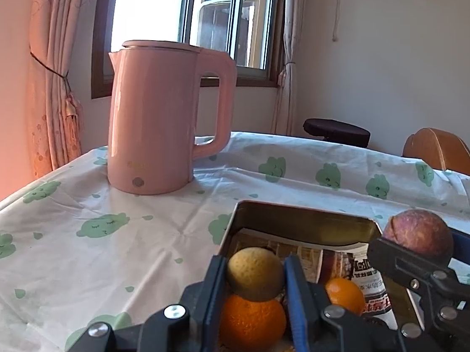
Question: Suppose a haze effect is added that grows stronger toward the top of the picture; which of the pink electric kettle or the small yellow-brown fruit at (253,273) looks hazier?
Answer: the pink electric kettle

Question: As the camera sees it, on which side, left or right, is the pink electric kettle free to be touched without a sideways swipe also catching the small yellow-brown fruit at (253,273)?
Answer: left

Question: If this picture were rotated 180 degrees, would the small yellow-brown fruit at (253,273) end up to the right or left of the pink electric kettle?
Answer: left

